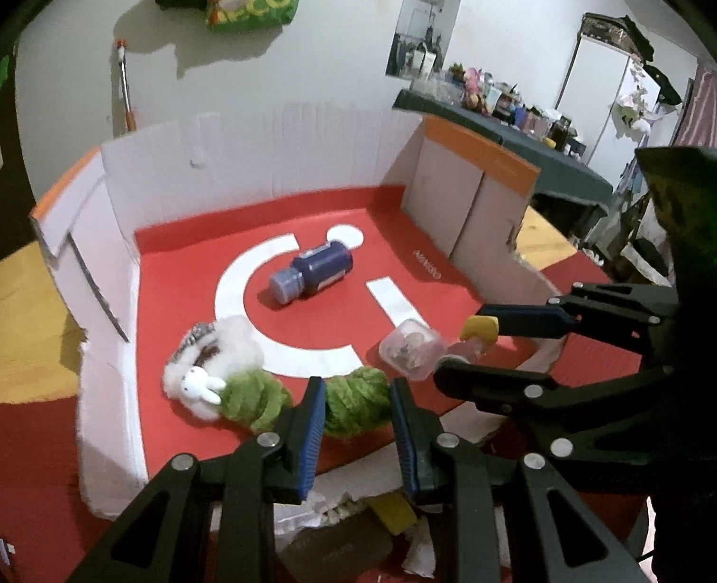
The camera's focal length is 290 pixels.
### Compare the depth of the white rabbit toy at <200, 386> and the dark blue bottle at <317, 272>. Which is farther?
the dark blue bottle

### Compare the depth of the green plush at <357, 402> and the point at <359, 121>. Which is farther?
the point at <359, 121>

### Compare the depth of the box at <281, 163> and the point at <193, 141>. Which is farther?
the box at <281, 163>

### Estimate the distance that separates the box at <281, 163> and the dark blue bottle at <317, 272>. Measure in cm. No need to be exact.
approximately 10 cm

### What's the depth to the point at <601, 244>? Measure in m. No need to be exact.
approximately 1.86 m

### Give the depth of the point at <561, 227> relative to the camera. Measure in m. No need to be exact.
approximately 1.34 m

